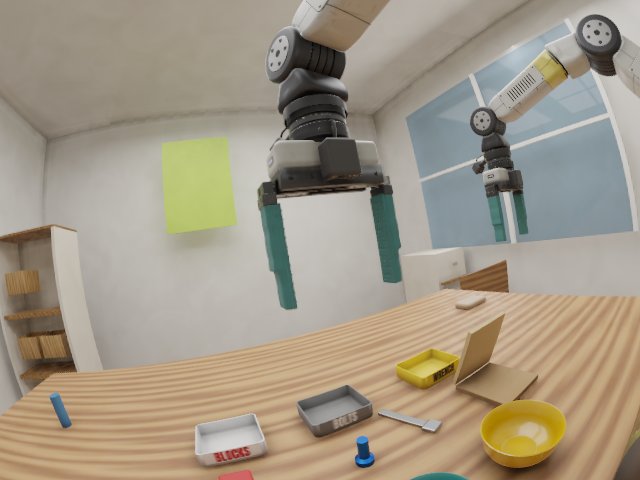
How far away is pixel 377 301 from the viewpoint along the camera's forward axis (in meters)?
3.371

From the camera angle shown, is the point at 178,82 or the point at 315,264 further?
the point at 315,264

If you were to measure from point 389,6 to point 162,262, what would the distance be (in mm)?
3014

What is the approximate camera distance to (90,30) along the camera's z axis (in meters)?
1.057

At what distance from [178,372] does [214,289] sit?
1946 millimetres

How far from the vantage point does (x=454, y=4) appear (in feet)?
4.795

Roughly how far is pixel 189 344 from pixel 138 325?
0.568 m

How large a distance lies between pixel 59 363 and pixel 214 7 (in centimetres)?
286.5

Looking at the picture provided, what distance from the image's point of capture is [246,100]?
271.3 cm

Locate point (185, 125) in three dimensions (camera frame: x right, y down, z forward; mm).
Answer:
(-1467, -1248, 2656)

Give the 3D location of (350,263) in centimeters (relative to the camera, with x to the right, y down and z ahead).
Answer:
(35.6, 27.4, 326.8)

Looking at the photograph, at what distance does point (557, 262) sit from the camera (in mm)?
1626

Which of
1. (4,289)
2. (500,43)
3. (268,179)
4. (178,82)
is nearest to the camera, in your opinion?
(4,289)

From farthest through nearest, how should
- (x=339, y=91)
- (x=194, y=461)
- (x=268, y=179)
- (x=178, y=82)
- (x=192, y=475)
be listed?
1. (x=268, y=179)
2. (x=178, y=82)
3. (x=194, y=461)
4. (x=192, y=475)
5. (x=339, y=91)

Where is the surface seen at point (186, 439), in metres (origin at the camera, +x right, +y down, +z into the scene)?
(-0.279, 0.417, 0.439)

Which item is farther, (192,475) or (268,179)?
(268,179)

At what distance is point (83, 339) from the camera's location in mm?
1434

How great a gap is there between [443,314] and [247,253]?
219.0 centimetres

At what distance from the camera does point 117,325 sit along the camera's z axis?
224.3 centimetres

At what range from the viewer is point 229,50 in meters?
1.836

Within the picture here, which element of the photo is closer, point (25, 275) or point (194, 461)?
point (194, 461)

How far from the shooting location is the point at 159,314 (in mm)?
2433

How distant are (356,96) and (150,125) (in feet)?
7.795
